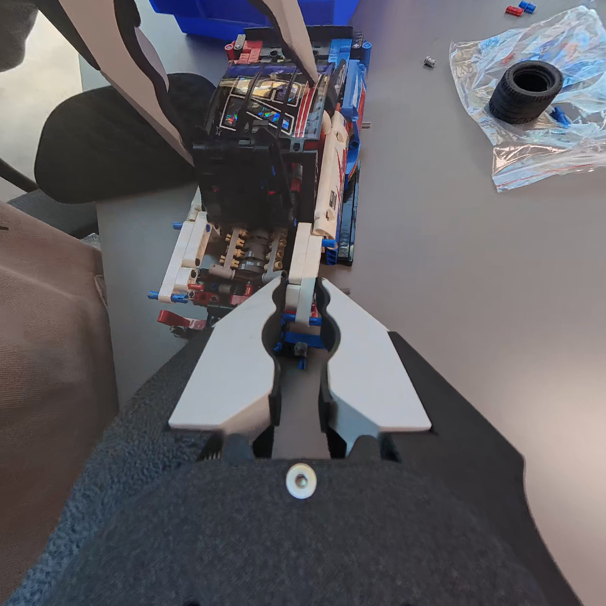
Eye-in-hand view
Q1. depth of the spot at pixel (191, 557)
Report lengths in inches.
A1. 1.6 in

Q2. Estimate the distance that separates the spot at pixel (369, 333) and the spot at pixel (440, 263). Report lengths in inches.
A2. 5.1 in

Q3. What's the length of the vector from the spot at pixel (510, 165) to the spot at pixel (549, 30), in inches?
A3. 5.5 in

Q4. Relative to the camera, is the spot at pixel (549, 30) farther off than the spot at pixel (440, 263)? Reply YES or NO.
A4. YES

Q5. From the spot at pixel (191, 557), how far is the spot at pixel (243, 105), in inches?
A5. 7.8 in

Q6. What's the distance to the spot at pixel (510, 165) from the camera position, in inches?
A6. 8.1 in

